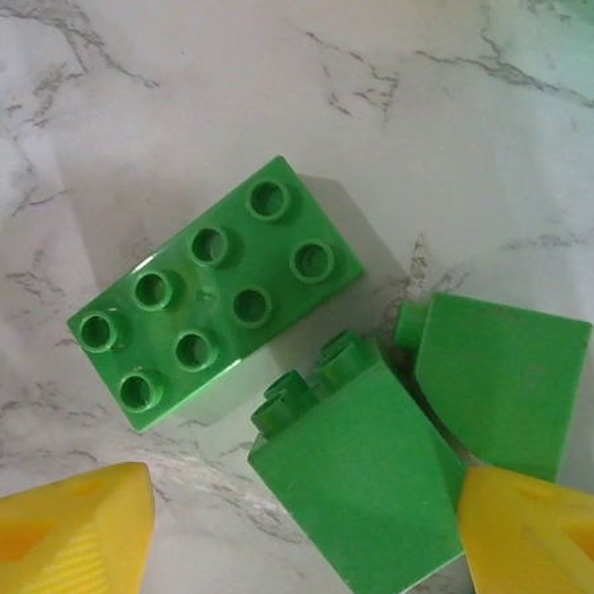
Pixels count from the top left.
Reading the photo as a north-up map, which of the square green plastic brick near x=498, y=367 or the green lego near x=263, y=256 would you reach first when walking in from its northern edge?
[A] the green lego
[B] the square green plastic brick
A
Poking the square green plastic brick near x=498, y=367 so it drifts away from the green lego near x=263, y=256: left or right side, as the camera sees it?
[A] right
[B] left
B
Rotate the picture 270 degrees clockwise. Does the square green plastic brick near x=498, y=367 end up below or above the green lego near x=263, y=256?
[A] above
[B] below
A
